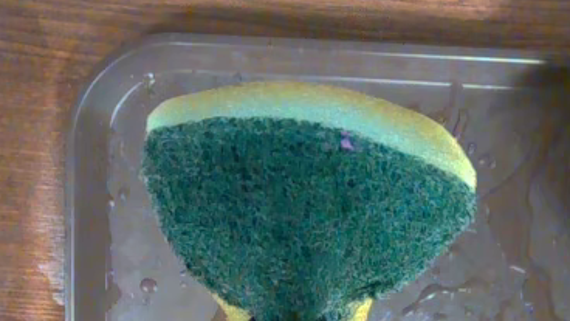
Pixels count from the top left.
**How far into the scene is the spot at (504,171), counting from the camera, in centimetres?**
~23.2 cm

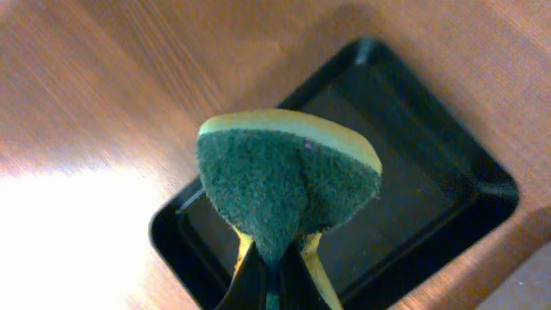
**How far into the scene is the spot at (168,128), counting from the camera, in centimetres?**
~29.9 cm

